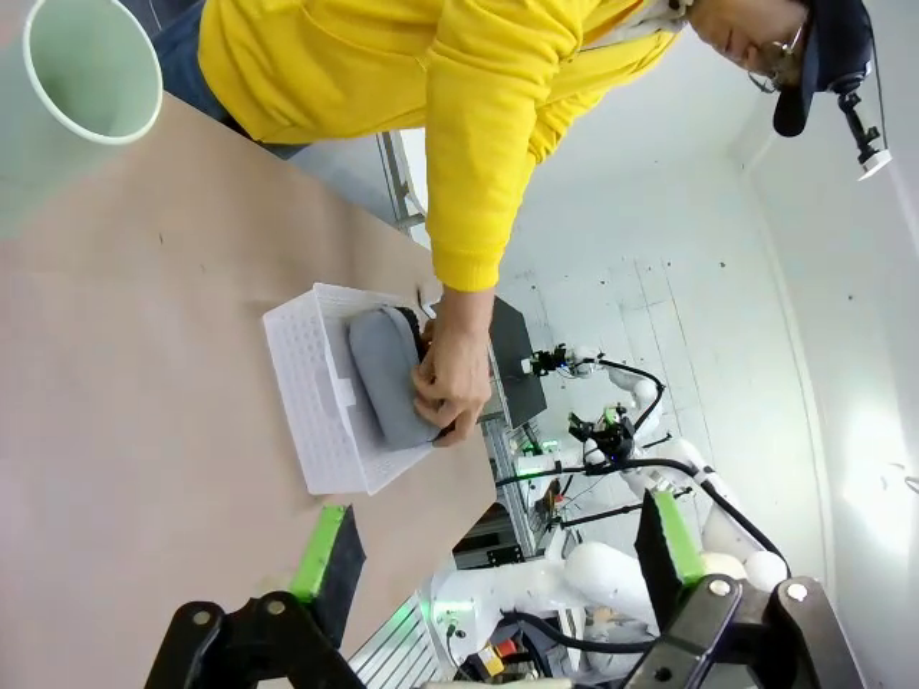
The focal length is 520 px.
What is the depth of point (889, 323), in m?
2.00
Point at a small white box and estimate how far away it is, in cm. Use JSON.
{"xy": [342, 452], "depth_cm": 49.4}
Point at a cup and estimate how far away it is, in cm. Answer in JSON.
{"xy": [81, 79], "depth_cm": 19.7}
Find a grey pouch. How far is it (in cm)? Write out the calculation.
Location: (384, 336)
Opposite edges: (378, 309), (408, 447)
Size in pixels = √((408 − 378)² + (447 − 309)²) = 141 px
True size ≈ 18.1 cm
Depth = focal length × true size ÷ size in pixels = 520 × 18.1 ÷ 141 = 66.8 cm
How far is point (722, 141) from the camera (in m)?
3.06
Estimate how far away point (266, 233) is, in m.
0.56
